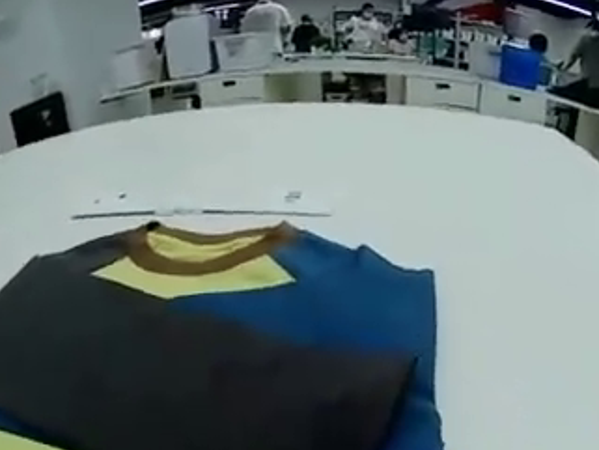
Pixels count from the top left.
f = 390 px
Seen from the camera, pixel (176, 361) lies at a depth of 18.6 cm.
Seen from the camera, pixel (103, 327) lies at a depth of 21.4 cm.
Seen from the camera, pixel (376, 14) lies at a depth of 533.9 cm.
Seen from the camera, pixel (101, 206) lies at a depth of 41.5 cm.
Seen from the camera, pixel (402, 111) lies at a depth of 81.1 cm.
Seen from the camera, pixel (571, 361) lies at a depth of 17.4 cm.
